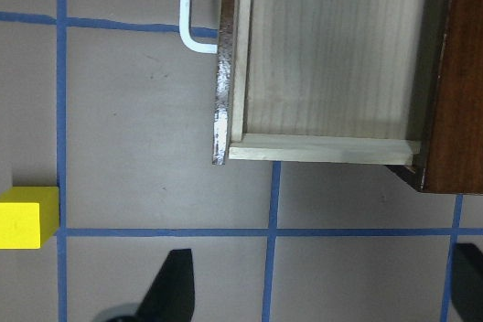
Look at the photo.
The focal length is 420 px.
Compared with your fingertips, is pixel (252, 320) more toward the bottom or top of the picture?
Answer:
Pixel (252, 320) is closer to the bottom edge than the fingertips.
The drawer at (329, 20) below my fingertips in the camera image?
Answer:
No.
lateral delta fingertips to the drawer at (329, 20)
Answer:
It comes to 0.9 inches to the right.
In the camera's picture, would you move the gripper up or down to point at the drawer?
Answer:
Up, in the image.
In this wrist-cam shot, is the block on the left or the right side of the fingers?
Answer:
Left, judging by the image.
